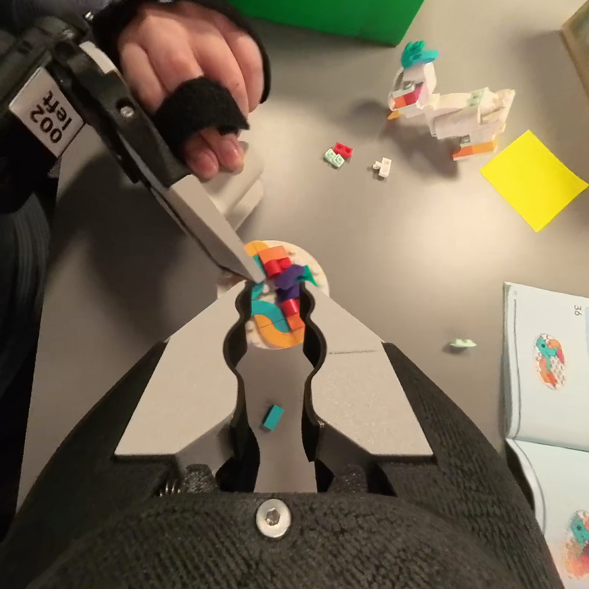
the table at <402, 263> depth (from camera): 259 millimetres
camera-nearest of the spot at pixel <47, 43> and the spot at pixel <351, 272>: the spot at pixel <47, 43>
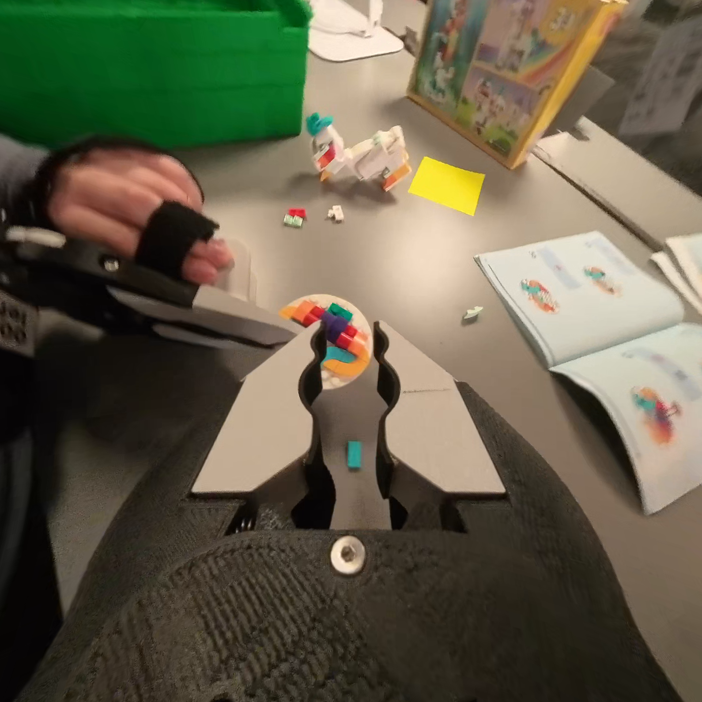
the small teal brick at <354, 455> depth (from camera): 193 millimetres
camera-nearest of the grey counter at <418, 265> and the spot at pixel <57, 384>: the spot at pixel <57, 384>
